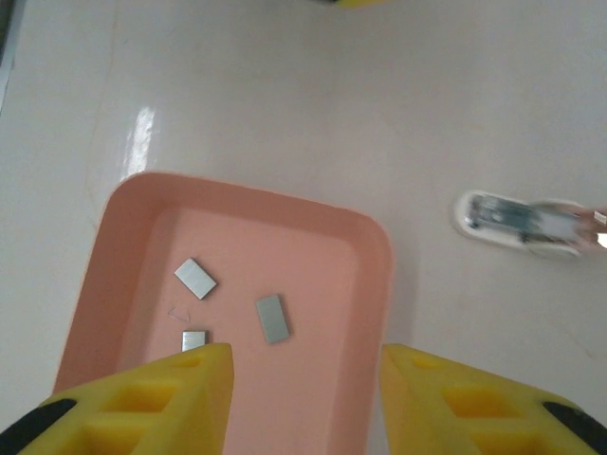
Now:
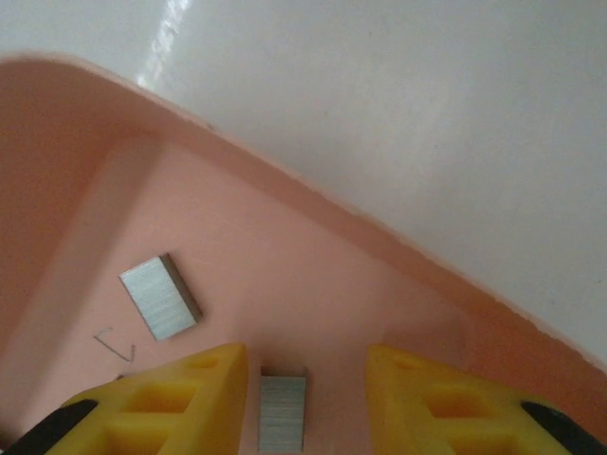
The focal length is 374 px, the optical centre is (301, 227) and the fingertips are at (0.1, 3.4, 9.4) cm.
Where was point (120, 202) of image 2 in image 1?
[167, 240]
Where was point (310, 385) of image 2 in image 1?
[284, 301]
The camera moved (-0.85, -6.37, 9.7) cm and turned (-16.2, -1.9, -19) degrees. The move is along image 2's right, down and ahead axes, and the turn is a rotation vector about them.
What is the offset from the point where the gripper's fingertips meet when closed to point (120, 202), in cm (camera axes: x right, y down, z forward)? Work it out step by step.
Match in image 1: (167, 240)
Lens distortion: small
Without the rotation = (167, 240) rotated by (16.2, 1.9, 19) degrees = (196, 90)
Shift in y = 90 - 202 = -112 px
Pixels from centre = 90 - 227 = -137 px
Depth = (focal length * move down - pixels from centre * move ahead) / shift = (374 * (-6.37) - (-137) * 9.7) / (-112) = (-2382.38 - (-1328.9)) / (-112) = -1053.48 / (-112) = 9.4 cm
Right of the camera = (x - centre x) * depth / focal length = (120 - 301) * 9.4 / 374 = -4.5 cm
Down from the camera = (y - centre y) * depth / focal length = (202 - 227) * 9.4 / 374 = -0.6 cm
From the fingertips = (right, down, depth) - fingertips = (-4.5, -0.6, 9.4) - (0.1, 3.4, 9.4) = (-4.6, -4.0, 0.0) cm
Between the fingers? no
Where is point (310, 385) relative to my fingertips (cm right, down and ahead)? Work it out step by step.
Match in image 1: (284, 301)
Lens distortion: small
Without the rotation = (284, 301) rotated by (16.2, 1.9, 19) degrees = (291, 189)
Shift in y = 189 - 385 = -196 px
Pixels from centre = 189 - 227 = -38 px
Depth = (focal length * move down - pixels from centre * move ahead) / shift = (374 * (-6.37) - (-38) * 9.7) / (-196) = (-2382.38 - (-368.6)) / (-196) = -2013.78 / (-196) = 10.3 cm
Right of the camera = (x - centre x) * depth / focal length = (310 - 301) * 10.3 / 374 = 0.2 cm
Down from the camera = (y - centre y) * depth / focal length = (385 - 227) * 10.3 / 374 = 4.4 cm
From the fingertips = (right, down, depth) - fingertips = (0.2, 4.4, 10.3) - (0.1, 3.4, 9.4) = (0.1, 1.0, 0.9) cm
Between the fingers? maybe
